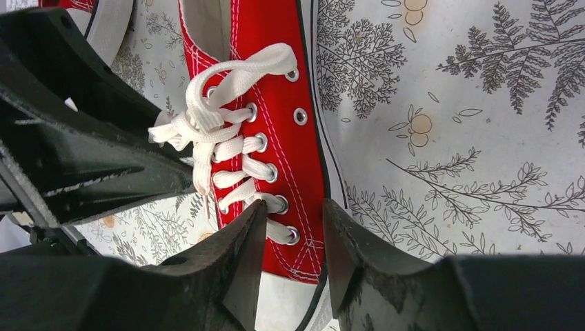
- distance gripper fingertips→the shoe at (x=263, y=153)?
Options: 112 millimetres | 58 millimetres | 30 millimetres | 215 millimetres
- 30 millimetres
